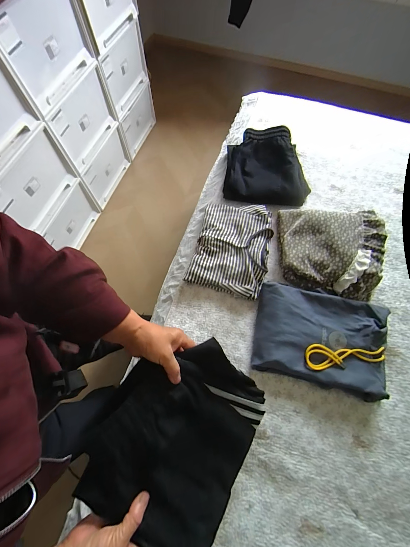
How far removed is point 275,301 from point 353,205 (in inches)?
19.37

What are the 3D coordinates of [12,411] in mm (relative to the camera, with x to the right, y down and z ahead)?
(-160, 115, 189)

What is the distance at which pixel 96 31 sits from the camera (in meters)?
1.011

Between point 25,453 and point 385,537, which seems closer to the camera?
point 25,453

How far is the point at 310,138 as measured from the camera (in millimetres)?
906

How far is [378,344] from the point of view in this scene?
0.565 meters

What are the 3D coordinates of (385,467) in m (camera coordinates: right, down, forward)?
(0.409, 0.440, 0.516)

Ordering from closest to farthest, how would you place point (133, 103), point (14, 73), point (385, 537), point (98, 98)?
point (385, 537) < point (14, 73) < point (98, 98) < point (133, 103)

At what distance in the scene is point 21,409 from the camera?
20.1 centimetres

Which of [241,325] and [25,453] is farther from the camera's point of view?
[241,325]

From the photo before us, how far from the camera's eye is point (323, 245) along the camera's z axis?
65.6 centimetres

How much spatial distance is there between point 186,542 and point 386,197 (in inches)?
41.83

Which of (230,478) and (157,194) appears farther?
(157,194)

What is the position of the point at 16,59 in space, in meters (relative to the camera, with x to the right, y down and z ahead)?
(-0.623, -0.707, 0.752)

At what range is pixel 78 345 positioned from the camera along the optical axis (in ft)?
1.121

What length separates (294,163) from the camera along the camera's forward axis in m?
0.772

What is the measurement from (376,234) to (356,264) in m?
0.144

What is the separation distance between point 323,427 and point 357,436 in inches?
3.05

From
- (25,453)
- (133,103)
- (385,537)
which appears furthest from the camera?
(133,103)

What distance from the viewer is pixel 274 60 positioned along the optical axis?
6.850ft

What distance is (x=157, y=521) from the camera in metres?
0.333

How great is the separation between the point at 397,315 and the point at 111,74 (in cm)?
163.4

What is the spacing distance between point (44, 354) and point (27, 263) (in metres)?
0.167
